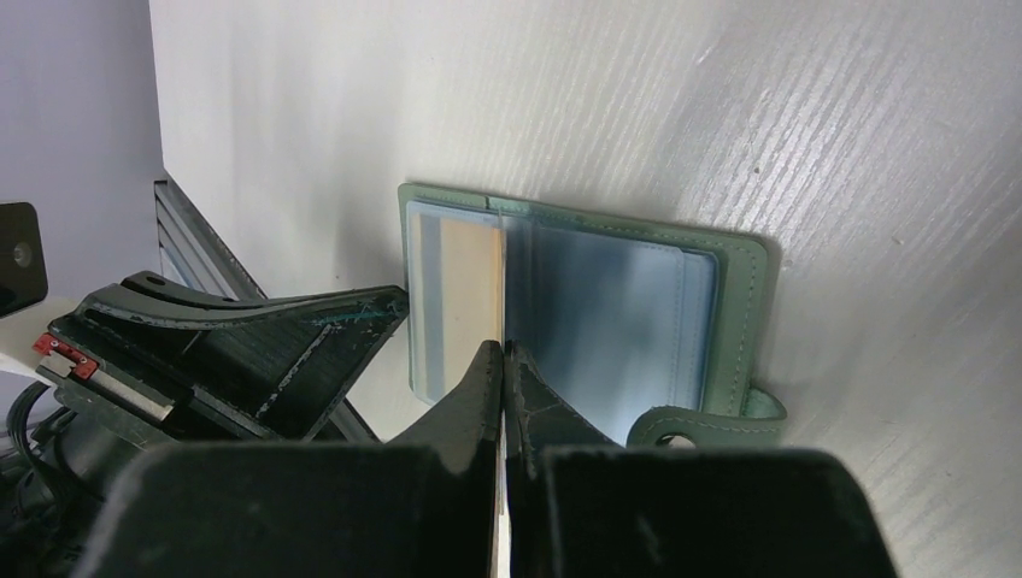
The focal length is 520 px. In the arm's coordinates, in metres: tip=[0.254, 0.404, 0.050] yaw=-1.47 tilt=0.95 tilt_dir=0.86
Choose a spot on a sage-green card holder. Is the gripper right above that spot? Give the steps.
Sage-green card holder: pixel (626, 295)
Where the gripper would land: (580, 321)
Error right in the picture ≈ 0.016 m
Error up in the picture ≈ 0.012 m
Picture right, in the arm's axes = (cos(yaw), sin(yaw)) = (cos(-1.47), sin(-1.47)) = (0.101, -0.995)
Picture up, in the arm's axes = (-sin(yaw), cos(yaw)) = (0.995, 0.101)
Move = error right × picture right + error up × picture up = 0.016 × (0.101, -0.995) + 0.012 × (0.995, 0.101) = (0.014, -0.015) m
New position = tip + move = (0.254, 0.404) + (0.014, -0.015) = (0.268, 0.389) m
Length of the move = √(0.014² + (-0.015)²) = 0.021 m
Lined up (within 0.02 m)? 0.021 ≥ 0.02, so no
